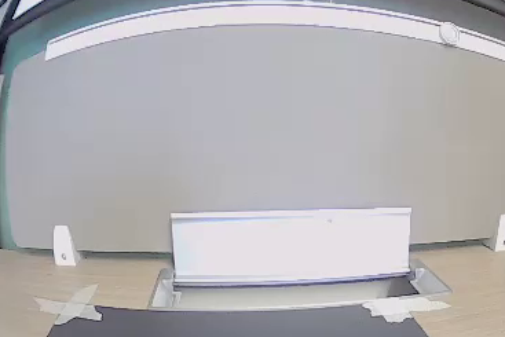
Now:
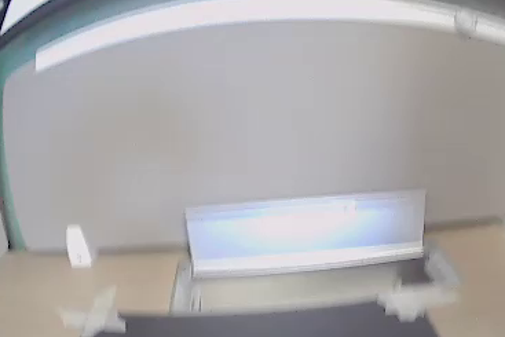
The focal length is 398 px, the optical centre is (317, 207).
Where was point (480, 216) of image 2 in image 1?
[467, 238]
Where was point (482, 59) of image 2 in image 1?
[466, 75]
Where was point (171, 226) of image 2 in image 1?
[156, 233]
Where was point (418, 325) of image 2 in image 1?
[407, 325]
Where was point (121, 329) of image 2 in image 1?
[97, 317]
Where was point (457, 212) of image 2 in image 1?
[444, 231]
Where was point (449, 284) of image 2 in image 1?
[437, 294]
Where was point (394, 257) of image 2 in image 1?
[378, 275]
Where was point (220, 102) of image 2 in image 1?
[213, 105]
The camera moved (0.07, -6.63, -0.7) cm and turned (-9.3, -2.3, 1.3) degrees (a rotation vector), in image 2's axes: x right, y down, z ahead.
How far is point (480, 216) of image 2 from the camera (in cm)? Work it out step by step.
In image 1: (467, 238)
Lens distortion: too large to triangulate
Depth ≈ 56.4 cm
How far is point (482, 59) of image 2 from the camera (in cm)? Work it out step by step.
In image 1: (466, 75)
Lens distortion: too large to triangulate
Depth ≈ 44.5 cm
